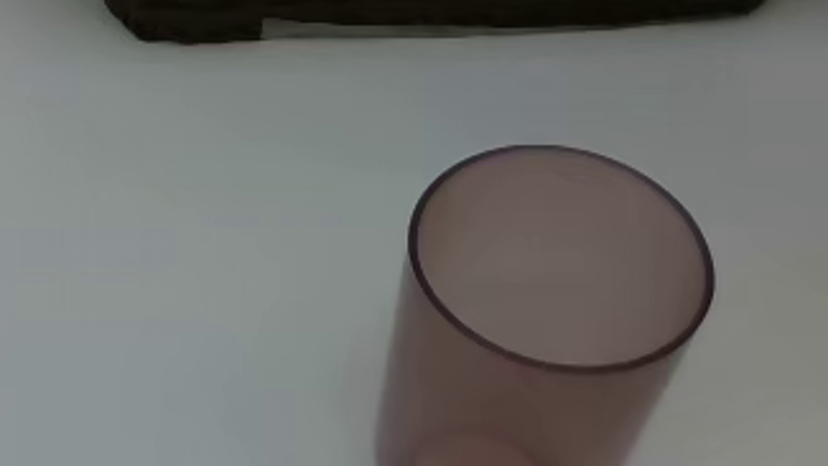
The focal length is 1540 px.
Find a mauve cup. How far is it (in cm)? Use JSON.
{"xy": [561, 273], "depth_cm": 38.8}
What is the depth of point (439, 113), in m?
0.516
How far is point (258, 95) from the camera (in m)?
0.518
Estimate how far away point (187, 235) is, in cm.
47.8
